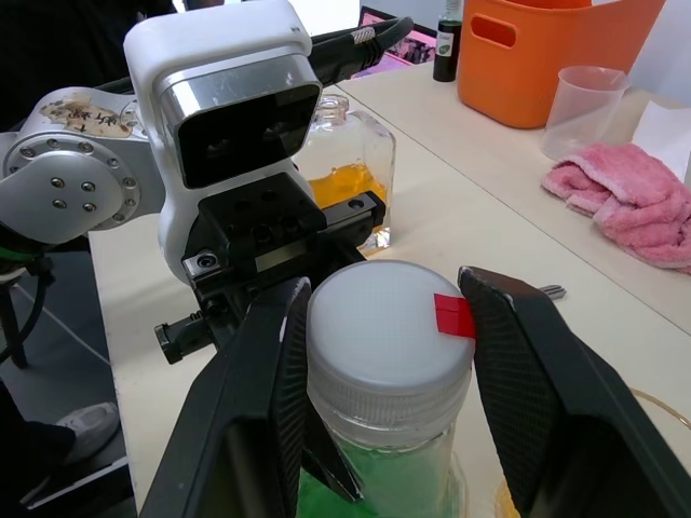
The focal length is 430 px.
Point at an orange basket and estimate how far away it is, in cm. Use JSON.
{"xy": [516, 43], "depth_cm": 49.6}
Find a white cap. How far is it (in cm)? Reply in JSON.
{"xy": [390, 378], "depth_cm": 7.8}
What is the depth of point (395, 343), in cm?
8.3
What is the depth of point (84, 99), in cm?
18.8
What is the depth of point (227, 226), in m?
0.135
